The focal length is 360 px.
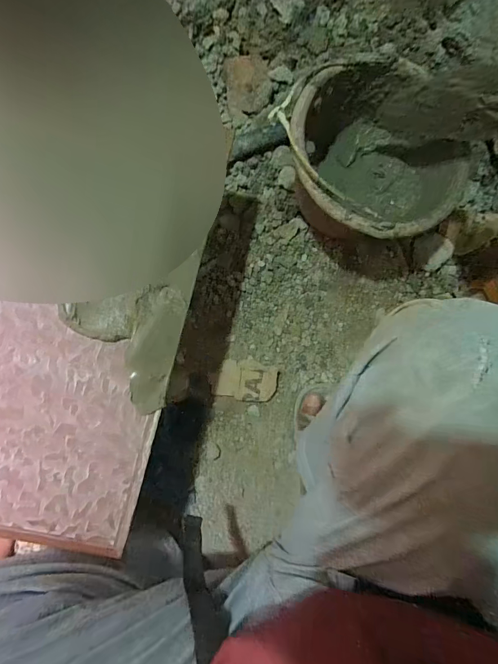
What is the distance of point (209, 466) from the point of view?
1.928 feet

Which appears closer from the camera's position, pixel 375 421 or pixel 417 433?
pixel 417 433

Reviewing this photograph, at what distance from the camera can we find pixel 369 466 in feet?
0.849

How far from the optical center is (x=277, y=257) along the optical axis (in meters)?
0.618

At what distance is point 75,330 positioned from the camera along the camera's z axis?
0.384 meters

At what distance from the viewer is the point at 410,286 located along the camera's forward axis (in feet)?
2.130

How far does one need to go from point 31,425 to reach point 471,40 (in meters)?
0.888

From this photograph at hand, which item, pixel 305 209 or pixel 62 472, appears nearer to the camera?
pixel 62 472

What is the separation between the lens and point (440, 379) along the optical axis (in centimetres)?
20.6

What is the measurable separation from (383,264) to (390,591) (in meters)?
0.505

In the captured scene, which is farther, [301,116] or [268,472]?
[268,472]

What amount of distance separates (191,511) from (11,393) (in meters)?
0.336

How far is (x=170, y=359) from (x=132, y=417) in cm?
7.4

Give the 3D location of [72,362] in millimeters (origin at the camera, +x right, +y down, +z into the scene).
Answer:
(-190, 33, 383)

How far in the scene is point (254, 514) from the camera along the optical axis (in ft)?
1.919

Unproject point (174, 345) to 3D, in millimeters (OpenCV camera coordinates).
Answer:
(-82, 15, 393)

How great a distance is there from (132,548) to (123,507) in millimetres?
177

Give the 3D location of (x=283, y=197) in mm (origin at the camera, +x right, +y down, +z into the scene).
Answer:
(60, -232, 616)

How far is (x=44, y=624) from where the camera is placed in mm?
244

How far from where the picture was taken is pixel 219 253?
23.87 inches

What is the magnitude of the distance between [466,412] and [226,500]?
475mm

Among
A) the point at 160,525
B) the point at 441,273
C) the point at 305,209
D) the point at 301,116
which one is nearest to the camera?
the point at 301,116

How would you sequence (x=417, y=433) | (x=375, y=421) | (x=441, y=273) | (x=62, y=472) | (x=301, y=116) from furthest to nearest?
(x=441, y=273) > (x=301, y=116) > (x=62, y=472) > (x=375, y=421) > (x=417, y=433)
